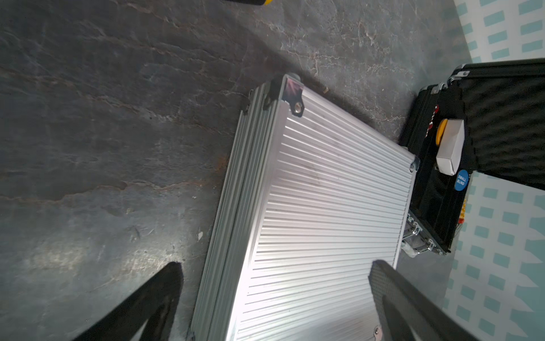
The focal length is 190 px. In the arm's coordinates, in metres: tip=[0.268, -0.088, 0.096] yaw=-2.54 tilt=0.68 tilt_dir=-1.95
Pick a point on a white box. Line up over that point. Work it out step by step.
White box: at (449, 154)
Where the gripper would land: (252, 250)
Error right in the image: about 0.372 m
Error up in the image: about 0.040 m
Image right, in the arm's axes = (cos(yaw), sin(yaw)) = (cos(-2.54), sin(-2.54)) = (-0.824, -0.566)
Image up, in the arm's axes = (-sin(yaw), cos(yaw)) = (0.566, -0.824)
Move = error right * image right + error up * image up = 0.372 * (-0.824, -0.566) + 0.040 * (0.566, -0.824) = (-0.284, -0.244) m
Target = tip + move = (0.268, -0.088) + (-0.284, -0.244) = (-0.016, -0.332) m
Length of the move = sqrt((-0.284)^2 + (-0.244)^2) = 0.374 m
Lined up before moving (within 0.02 m)? 0.374 >= 0.02, so no
